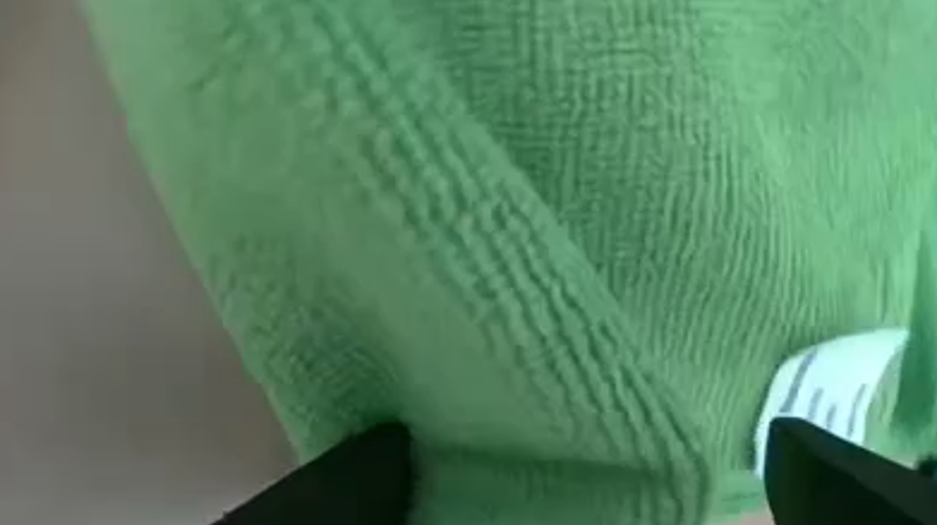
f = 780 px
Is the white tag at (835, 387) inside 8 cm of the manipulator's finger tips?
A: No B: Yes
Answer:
B
